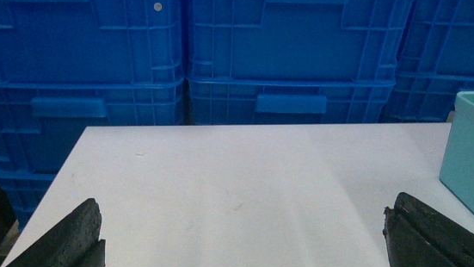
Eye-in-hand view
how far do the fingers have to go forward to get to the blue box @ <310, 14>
Approx. 40.7 cm
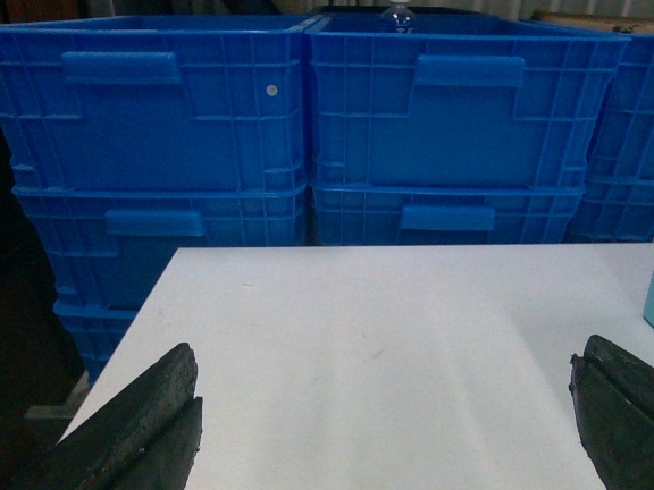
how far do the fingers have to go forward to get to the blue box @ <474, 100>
Approx. 40.7 cm
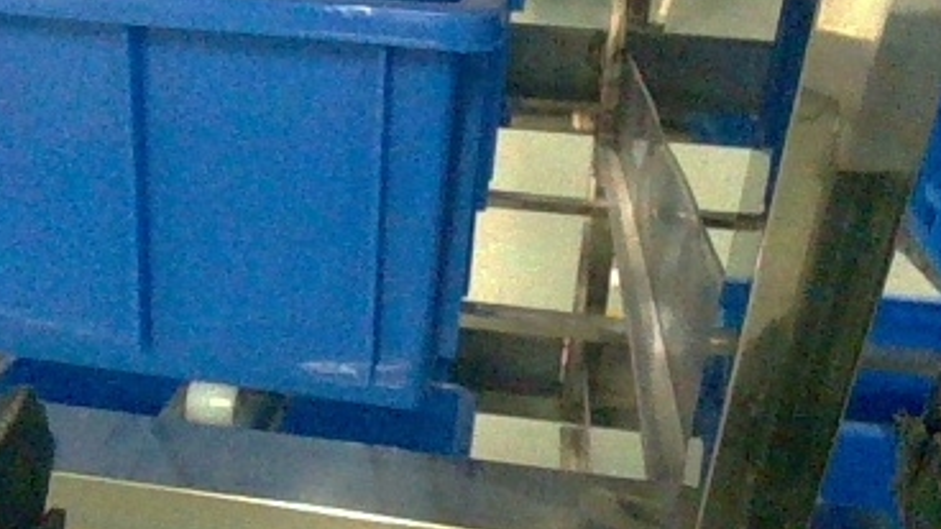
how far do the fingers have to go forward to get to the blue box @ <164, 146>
Approx. 29.3 cm
